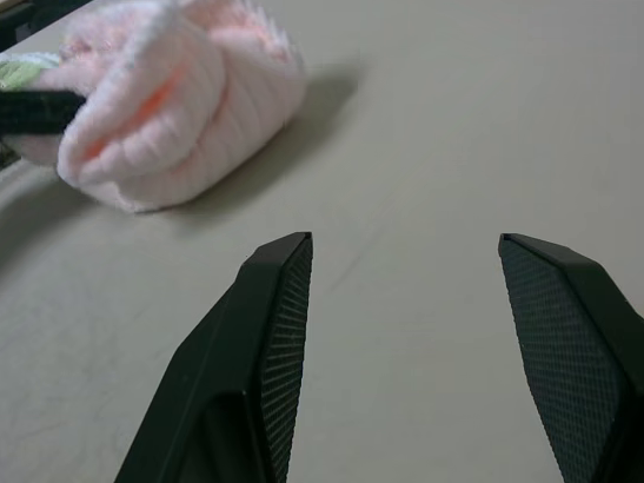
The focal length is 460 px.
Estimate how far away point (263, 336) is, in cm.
6.5
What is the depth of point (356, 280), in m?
0.21
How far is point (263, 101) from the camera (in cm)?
28.1
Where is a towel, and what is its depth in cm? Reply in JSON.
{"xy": [177, 94], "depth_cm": 24.2}
